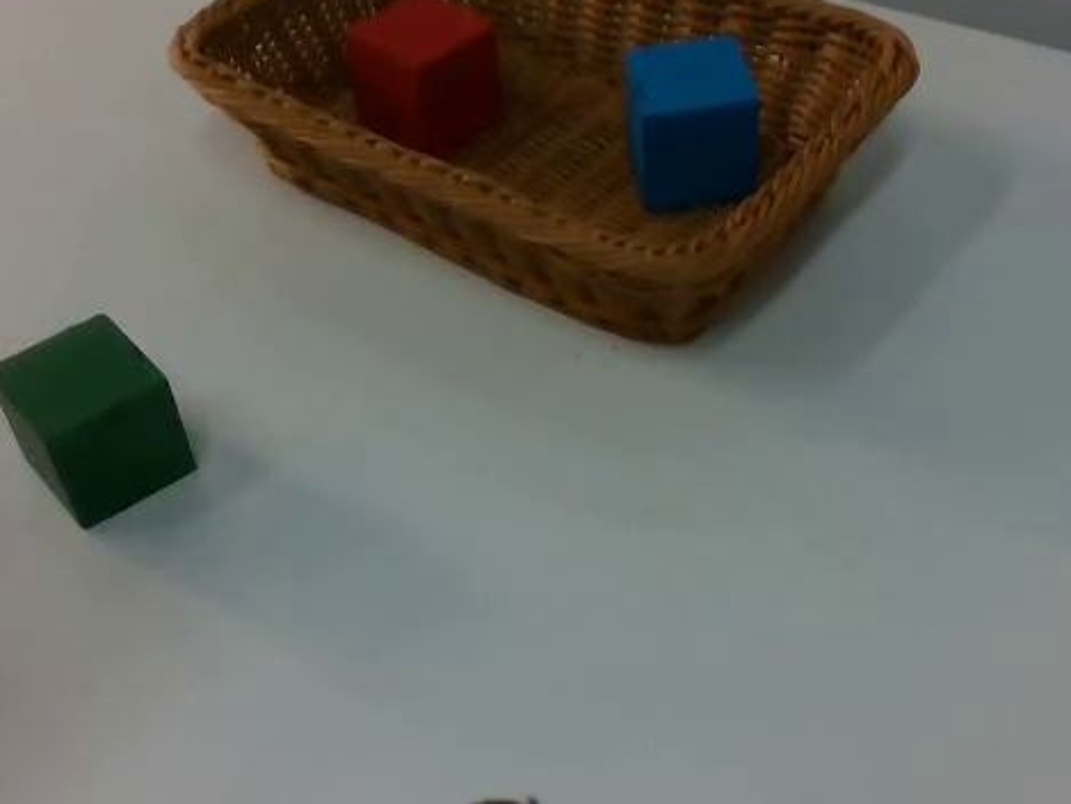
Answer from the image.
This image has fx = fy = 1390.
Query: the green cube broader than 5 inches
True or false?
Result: false
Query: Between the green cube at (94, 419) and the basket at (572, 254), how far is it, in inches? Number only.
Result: 7.3
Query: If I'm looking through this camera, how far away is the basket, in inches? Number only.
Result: 20.9
